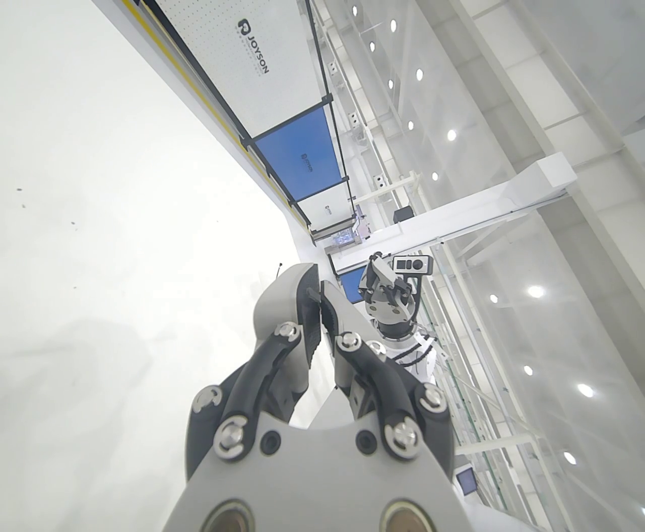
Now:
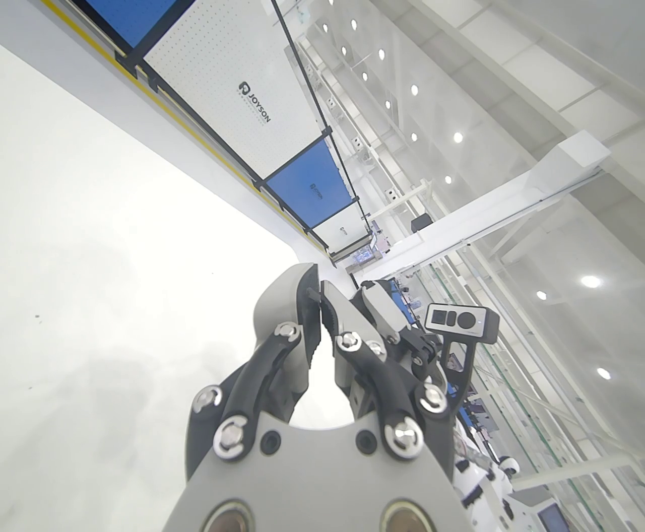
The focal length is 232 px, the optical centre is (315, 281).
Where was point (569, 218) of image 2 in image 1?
[532, 231]
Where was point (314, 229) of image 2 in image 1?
[299, 203]
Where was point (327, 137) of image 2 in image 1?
[327, 105]
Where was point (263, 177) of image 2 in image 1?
[252, 135]
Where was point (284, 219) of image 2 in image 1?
[270, 186]
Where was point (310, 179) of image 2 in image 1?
[301, 147]
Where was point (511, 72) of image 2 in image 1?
[513, 80]
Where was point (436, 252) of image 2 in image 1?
[412, 246]
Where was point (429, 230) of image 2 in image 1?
[409, 224]
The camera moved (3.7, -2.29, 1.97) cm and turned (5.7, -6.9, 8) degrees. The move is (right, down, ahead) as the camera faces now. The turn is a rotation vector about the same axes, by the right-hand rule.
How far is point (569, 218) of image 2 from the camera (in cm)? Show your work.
In image 1: (532, 231)
Lens distortion: too large to triangulate
Depth by eye ≈ 268.0 cm
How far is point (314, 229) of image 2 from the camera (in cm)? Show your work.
In image 1: (299, 203)
Lens distortion: small
Corrected for the turn = (299, 203) rotated by (-5.7, 6.9, -8) degrees = (318, 229)
Shift in x = 318 - 314 = 4 px, too small to triangulate
Depth by eye ≈ 352.6 cm
